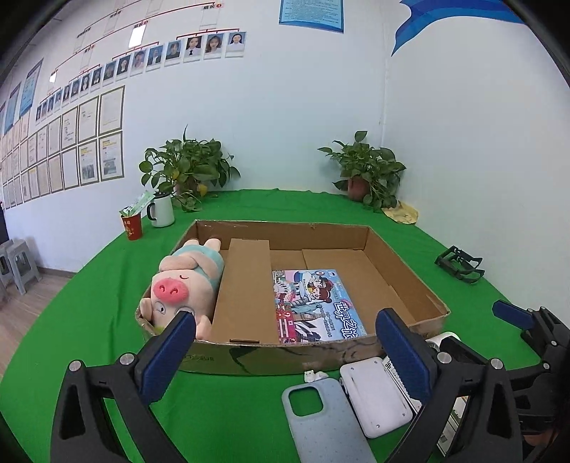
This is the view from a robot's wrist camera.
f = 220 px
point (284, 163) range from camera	118.6 cm
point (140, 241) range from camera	57.0 cm
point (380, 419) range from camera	16.9 cm
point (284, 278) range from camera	38.4 cm
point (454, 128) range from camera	55.2 cm
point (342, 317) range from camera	30.2 cm
